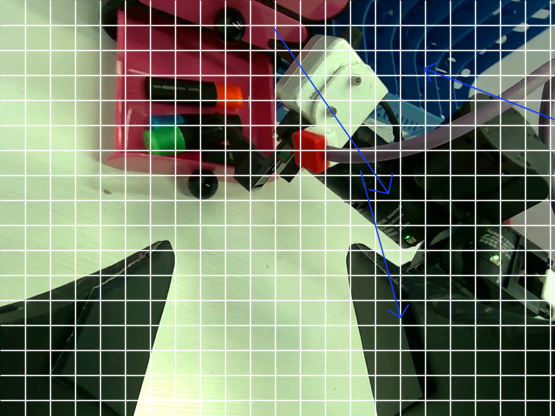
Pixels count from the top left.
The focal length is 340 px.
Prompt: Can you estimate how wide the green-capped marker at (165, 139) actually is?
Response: about 3.5 cm

